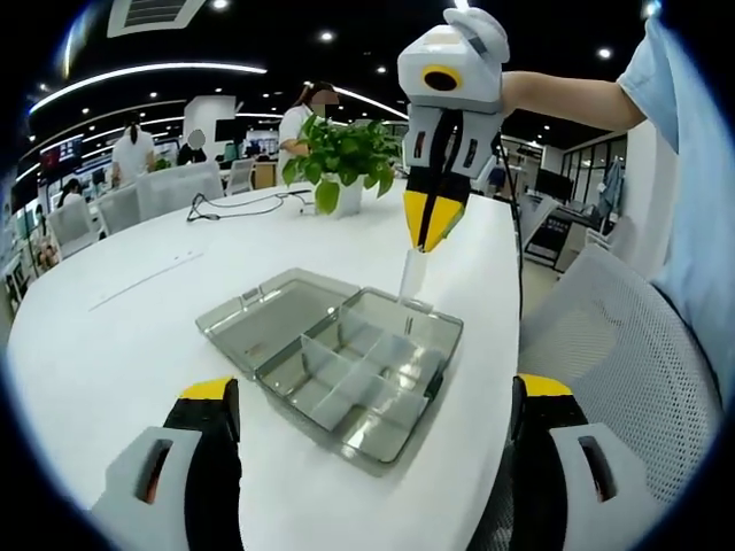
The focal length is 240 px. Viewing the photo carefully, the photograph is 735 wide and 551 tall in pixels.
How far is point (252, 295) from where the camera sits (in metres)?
0.263

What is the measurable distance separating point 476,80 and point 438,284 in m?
0.313

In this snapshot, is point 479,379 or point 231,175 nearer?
point 479,379

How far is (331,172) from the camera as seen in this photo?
0.609 m

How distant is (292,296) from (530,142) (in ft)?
20.556

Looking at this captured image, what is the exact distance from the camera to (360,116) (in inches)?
194.21

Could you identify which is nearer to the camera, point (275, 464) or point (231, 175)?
point (275, 464)

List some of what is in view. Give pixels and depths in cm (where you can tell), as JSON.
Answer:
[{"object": "box", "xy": [448, 333], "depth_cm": 22.7}, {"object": "clear divider", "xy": [412, 277]}]

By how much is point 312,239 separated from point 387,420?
424 millimetres

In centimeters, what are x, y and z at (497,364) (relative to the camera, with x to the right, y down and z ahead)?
(14.0, 10.1, 23.5)

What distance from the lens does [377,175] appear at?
640 mm

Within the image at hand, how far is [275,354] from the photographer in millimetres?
175

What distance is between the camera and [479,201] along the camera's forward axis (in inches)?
53.30

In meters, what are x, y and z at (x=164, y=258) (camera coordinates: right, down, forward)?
(-0.452, -0.035, 0.379)

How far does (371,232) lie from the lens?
0.590m

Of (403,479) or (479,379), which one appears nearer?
(403,479)

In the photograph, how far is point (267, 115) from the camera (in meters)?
4.294

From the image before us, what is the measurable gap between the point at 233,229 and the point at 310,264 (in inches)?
12.41
